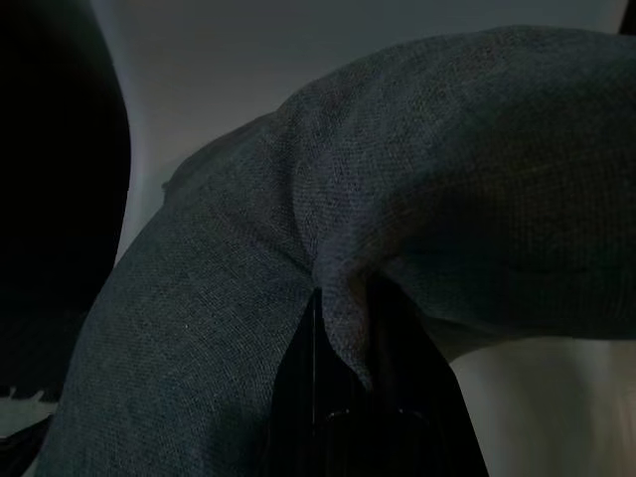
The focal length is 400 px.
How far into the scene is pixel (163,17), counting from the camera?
Roughly 11.9 in from the viewpoint.
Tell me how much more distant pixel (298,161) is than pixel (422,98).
Pixel (298,161) sits 1.2 in further back.
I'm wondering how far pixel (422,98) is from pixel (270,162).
It comes to 2.1 in.
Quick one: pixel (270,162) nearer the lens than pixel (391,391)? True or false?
False.
